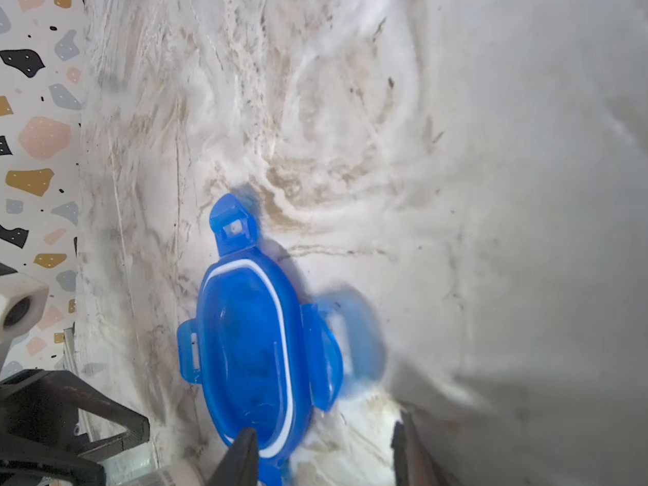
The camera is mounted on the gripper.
Query: Can you tell if the spot at pixel (x=415, y=64) is closer to the camera than the spot at pixel (x=612, y=413)?
Result: No.
Query: From where the camera is, is the spot at pixel (x=22, y=483) the more distant one compared to the spot at pixel (x=214, y=380)?
Result: Yes.
Query: Estimate how far from the lens the spot at pixel (x=520, y=96) is. Use a full sentence.
Result: The spot at pixel (x=520, y=96) is at a depth of 0.074 meters.
Query: Which is nearer to the camera, would you say: the spot at pixel (x=50, y=160) or the spot at pixel (x=392, y=185)? Use a full sentence.
Result: Of the spot at pixel (x=392, y=185) and the spot at pixel (x=50, y=160), the one nearer the lens is the spot at pixel (x=392, y=185).
